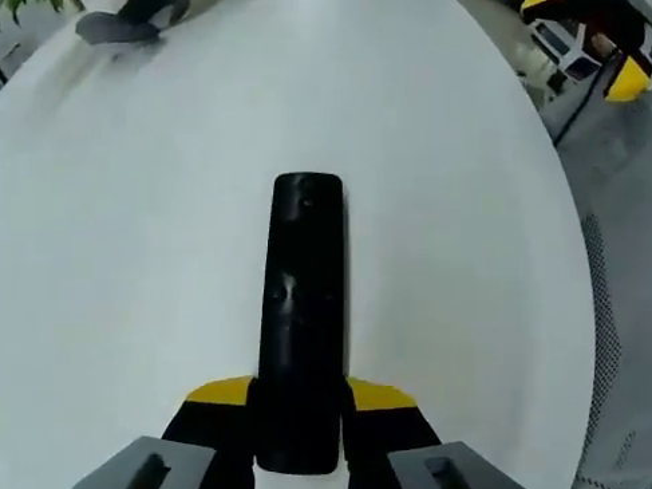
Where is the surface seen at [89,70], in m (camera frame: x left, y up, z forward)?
(0.312, 0.234, 0.222)

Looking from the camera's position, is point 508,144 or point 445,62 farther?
point 445,62

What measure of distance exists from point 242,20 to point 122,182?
24.3 centimetres

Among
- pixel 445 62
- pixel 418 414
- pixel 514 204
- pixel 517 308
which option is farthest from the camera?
pixel 445 62

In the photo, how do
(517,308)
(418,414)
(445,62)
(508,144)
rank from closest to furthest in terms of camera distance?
(418,414) → (517,308) → (508,144) → (445,62)

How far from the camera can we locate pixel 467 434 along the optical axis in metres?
0.12

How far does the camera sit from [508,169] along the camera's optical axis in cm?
18.1

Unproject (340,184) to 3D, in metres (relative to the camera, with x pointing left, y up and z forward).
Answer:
(-0.008, 0.031, 0.143)

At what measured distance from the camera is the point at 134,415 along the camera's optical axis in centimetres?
10.8

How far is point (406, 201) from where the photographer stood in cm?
16.4

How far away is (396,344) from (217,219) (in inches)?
4.69

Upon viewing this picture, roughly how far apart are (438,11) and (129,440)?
0.57m

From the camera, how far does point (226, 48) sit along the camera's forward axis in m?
0.22

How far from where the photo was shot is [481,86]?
21.9 cm

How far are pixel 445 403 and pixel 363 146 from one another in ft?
0.53

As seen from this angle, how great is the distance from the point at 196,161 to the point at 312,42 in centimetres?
17.2

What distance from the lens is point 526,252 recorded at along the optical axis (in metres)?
0.16

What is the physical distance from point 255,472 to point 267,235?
128mm

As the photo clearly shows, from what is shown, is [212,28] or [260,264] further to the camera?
[212,28]

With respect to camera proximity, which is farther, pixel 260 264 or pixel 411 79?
pixel 411 79

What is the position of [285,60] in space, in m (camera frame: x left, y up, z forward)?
(0.033, 0.162, 0.211)

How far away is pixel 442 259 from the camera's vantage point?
0.15 meters

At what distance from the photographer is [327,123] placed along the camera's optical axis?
0.600 feet
